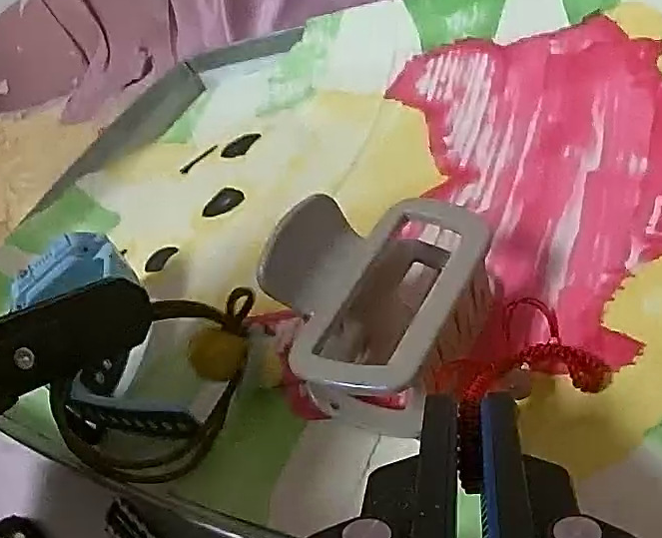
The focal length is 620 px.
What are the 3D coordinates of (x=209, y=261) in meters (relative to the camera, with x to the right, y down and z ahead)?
(-0.051, -0.003, 0.253)

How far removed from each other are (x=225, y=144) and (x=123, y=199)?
6.5cm

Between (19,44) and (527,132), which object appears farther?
(19,44)

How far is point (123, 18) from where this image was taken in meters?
1.48

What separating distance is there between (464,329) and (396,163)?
111mm

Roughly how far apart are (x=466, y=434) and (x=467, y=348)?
47mm

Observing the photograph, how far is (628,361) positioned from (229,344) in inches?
4.97

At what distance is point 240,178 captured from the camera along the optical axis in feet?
0.96

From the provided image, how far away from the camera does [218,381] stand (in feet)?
0.64

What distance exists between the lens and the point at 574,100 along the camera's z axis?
22.5 cm

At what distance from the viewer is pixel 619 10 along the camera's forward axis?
0.748ft

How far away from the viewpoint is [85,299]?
0.15 m

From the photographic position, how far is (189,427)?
178mm

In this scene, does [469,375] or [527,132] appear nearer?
[469,375]

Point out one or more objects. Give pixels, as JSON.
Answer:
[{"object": "brown cord", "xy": [153, 442]}, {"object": "blue watch", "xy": [73, 272]}]

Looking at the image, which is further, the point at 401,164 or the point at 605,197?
the point at 401,164

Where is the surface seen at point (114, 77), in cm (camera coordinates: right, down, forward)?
(-62.5, -52.1, 159.2)

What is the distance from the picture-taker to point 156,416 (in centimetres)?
17.6
